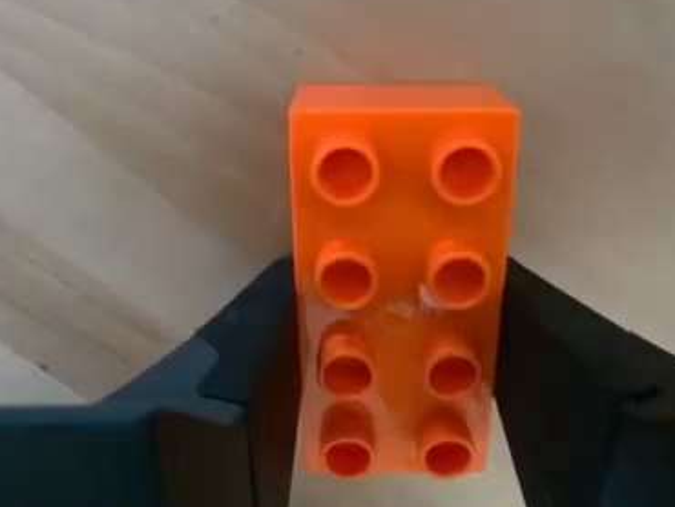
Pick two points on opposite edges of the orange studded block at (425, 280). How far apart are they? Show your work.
Real size ≈ 3.2 cm
Opposite edges: (296, 280), (504, 280)
Size in pixels = 504 - 296 = 208 px
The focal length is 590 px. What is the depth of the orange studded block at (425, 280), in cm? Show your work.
Distance from the camera = focal length × real size / size in pixels = 590 × 3.2 / 208 = 9.1 cm
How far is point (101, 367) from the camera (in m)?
0.123
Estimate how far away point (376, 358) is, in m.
0.097
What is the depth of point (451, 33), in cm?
10.1
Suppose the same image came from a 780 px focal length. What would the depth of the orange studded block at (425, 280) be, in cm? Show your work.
Distance from the camera = focal length × real size / size in pixels = 780 × 3.2 / 208 = 12.0 cm
